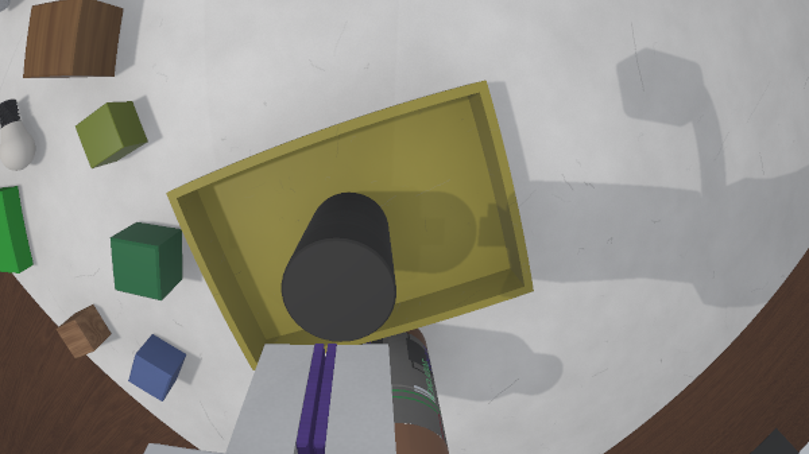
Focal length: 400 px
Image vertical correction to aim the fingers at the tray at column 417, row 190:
up
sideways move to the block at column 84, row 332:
left 19.2 cm
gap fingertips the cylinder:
5.7 cm
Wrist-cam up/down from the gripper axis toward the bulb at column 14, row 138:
up
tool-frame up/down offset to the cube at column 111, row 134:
up 5.5 cm
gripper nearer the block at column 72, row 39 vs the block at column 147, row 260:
the block at column 147, row 260
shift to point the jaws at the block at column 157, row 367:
left 13.2 cm, then down 9.4 cm
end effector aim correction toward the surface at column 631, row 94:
right 17.0 cm, then up 7.7 cm
